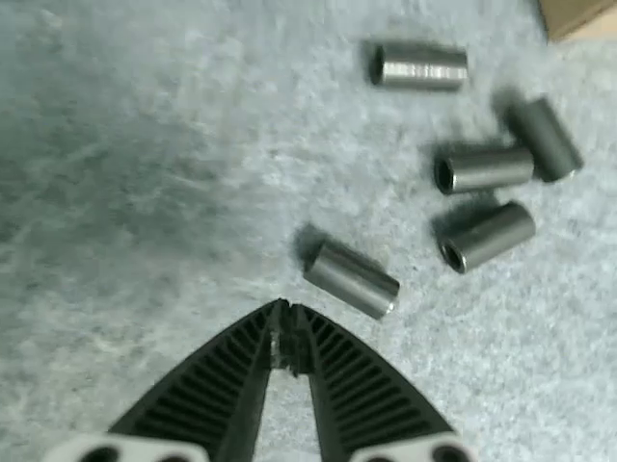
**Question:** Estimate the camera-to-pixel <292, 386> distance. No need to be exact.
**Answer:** 7 in

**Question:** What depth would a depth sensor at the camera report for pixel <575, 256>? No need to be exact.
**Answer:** 7 in

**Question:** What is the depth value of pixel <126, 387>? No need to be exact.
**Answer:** 6 in

